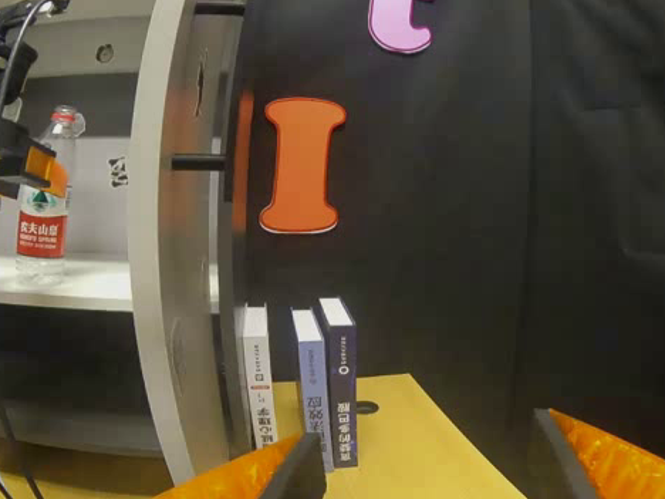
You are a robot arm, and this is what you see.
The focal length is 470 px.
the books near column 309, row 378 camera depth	58 cm
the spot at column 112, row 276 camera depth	53 cm
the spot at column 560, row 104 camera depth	88 cm
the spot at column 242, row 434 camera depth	48 cm
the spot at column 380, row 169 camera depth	91 cm
